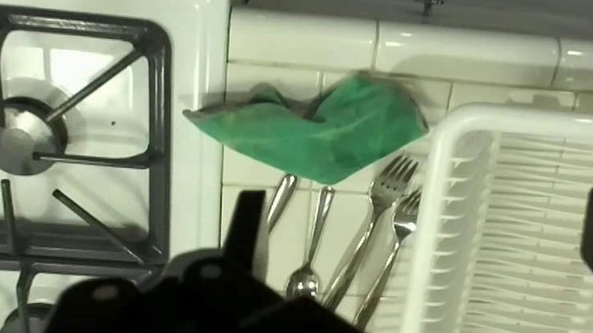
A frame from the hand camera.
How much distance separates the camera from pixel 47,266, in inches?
22.6 inches
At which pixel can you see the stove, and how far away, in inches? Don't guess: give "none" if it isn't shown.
194,86, 19.6 inches
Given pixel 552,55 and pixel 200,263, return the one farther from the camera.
Pixel 552,55
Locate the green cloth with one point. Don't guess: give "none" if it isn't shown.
323,134
